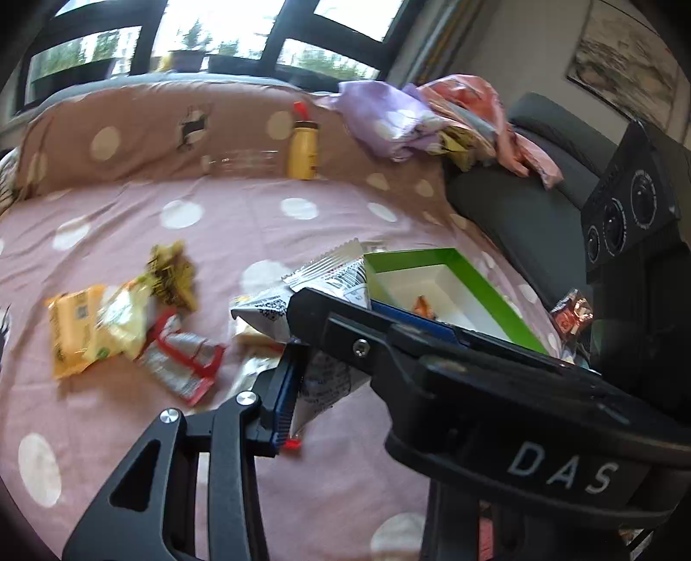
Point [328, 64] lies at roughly 103 centimeters from the camera.
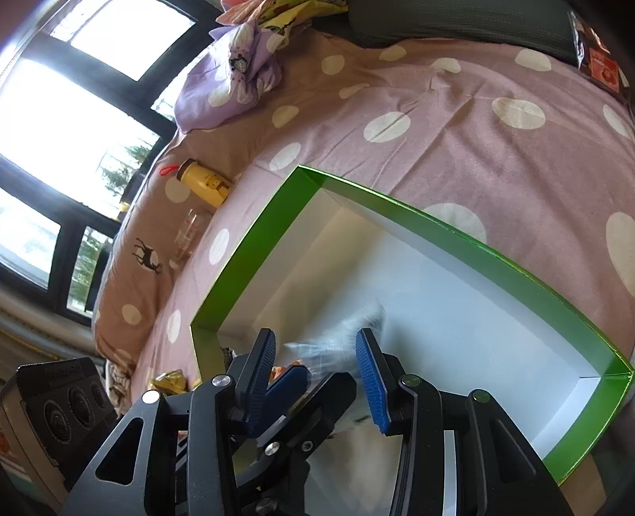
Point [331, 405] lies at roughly 9 centimeters from the camera.
